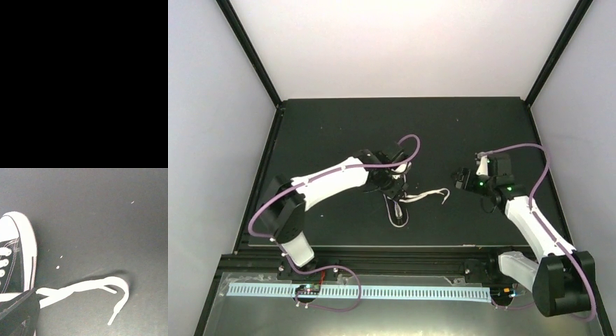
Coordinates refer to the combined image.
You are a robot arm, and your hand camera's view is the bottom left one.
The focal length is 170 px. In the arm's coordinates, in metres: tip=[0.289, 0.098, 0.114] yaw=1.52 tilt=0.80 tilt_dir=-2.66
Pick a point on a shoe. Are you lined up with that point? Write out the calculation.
Shoe: at (7, 261)
Spot straight below the gripper: (150, 287)
Offset right in the image ≈ -0.208 m
Offset up in the image ≈ 0.034 m
Image right, in the arm's axes = (cos(yaw), sin(yaw)) = (cos(1.52), sin(1.52)) = (0.051, 0.999)
Image up, in the arm's axes = (-sin(yaw), cos(yaw)) = (-0.999, 0.051)
Move = offset right · image right + offset up · image up = -0.208 · (0.051, 0.999) + 0.034 · (-0.999, 0.051) = (-0.045, -0.206) m
Goal = tip + move = (0.289, 0.098) + (-0.045, -0.206) = (0.244, -0.108) m
Length of the move = √((-0.045)² + (-0.206)²) = 0.211 m
Lined up (within 0.02 m)? 0.211 ≥ 0.02, so no
